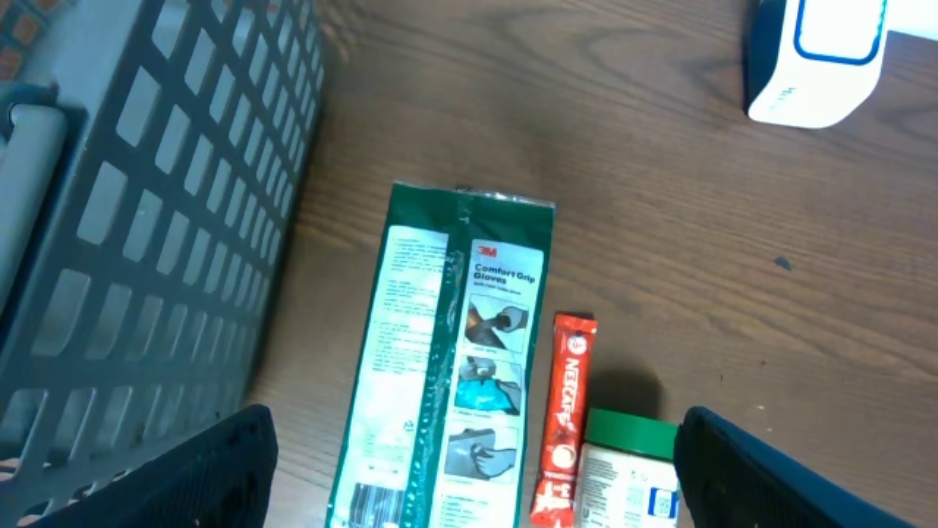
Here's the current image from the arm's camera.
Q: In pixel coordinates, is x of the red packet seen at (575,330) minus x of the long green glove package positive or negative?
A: positive
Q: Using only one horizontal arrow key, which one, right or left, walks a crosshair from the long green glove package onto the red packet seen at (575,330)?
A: right
